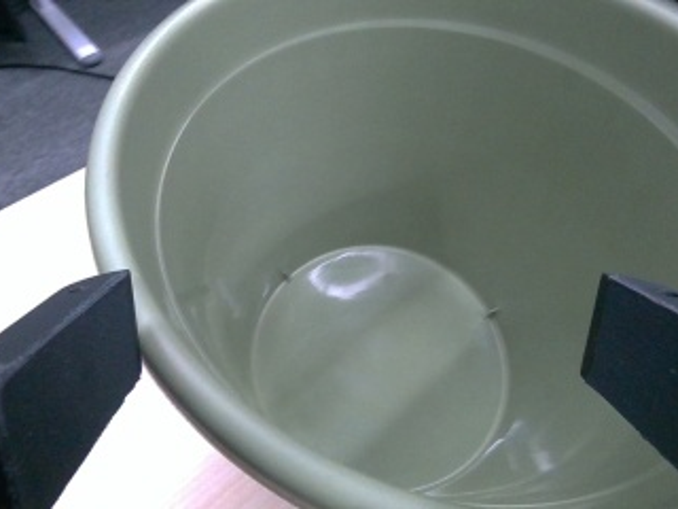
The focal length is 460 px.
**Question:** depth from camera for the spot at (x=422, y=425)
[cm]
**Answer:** 20.0

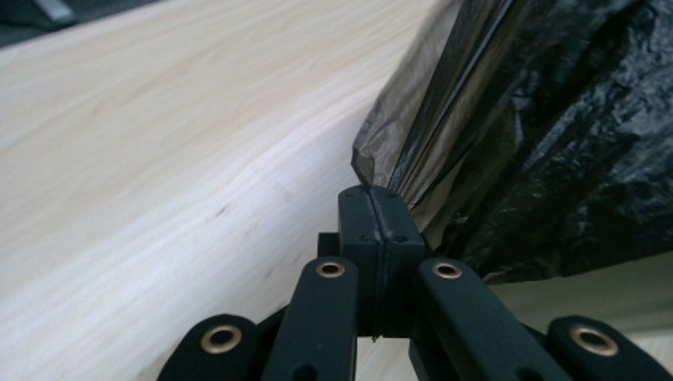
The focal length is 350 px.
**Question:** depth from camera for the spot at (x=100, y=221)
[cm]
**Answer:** 23.4

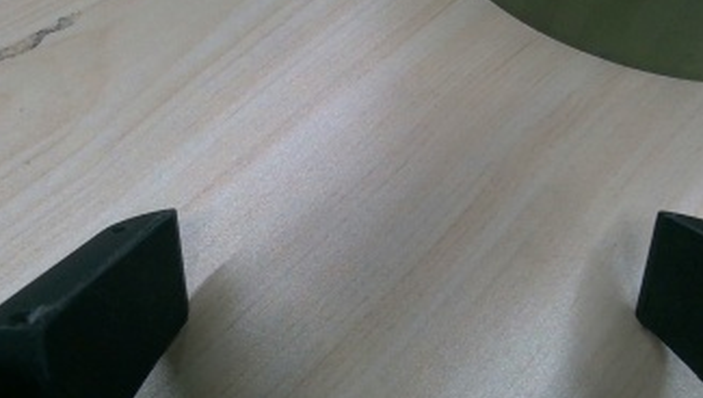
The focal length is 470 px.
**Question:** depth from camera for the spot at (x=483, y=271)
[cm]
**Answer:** 10.1

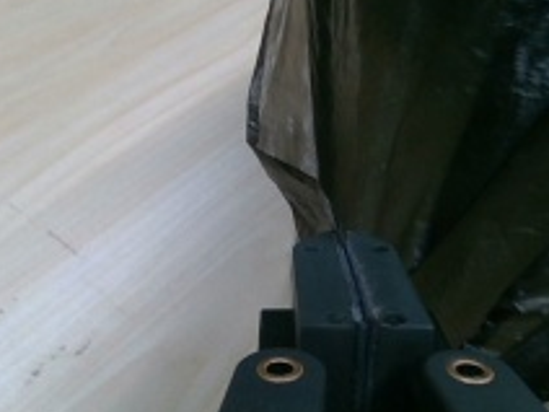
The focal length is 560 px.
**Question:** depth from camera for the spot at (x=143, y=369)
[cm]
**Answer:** 23.7

